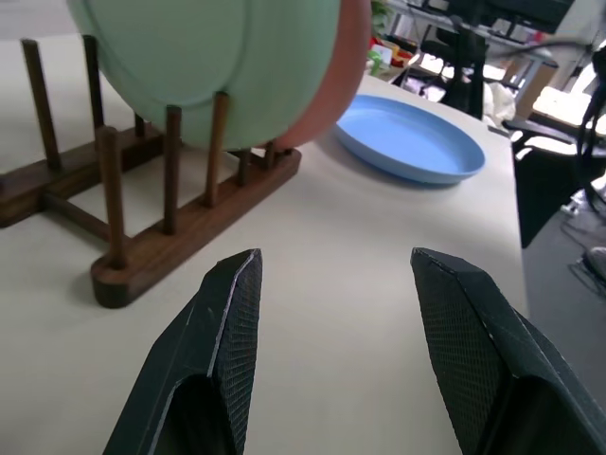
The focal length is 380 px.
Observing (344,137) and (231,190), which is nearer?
(231,190)

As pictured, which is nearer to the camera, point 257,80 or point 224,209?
point 257,80

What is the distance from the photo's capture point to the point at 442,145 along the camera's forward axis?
49.9cm

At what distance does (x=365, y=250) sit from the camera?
0.963 feet

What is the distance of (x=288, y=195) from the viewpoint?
1.068 ft

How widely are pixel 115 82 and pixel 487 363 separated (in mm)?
278

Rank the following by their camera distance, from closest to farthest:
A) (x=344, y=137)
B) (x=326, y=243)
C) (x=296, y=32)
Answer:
(x=296, y=32)
(x=326, y=243)
(x=344, y=137)

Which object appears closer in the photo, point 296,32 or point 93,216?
point 296,32

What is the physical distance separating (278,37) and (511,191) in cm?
37.8

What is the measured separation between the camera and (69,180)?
0.248 metres

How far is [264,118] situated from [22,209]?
15.9 centimetres

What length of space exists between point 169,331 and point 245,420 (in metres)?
0.025

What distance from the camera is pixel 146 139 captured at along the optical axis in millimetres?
303

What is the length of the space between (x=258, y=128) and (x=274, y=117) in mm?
13

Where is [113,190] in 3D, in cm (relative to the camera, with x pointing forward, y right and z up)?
(17.0, -8.7, 1.8)

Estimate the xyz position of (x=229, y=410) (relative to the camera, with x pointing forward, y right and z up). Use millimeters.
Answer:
(65, -13, -32)

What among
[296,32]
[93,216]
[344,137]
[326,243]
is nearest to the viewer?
[296,32]

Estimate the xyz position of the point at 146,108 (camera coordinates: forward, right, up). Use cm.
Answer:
(25.5, -10.7, 8.3)

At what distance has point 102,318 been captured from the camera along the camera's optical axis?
0.194m

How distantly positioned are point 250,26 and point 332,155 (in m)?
0.226

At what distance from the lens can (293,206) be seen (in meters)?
0.316

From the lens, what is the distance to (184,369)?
0.200 feet

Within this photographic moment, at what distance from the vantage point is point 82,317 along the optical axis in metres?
0.192
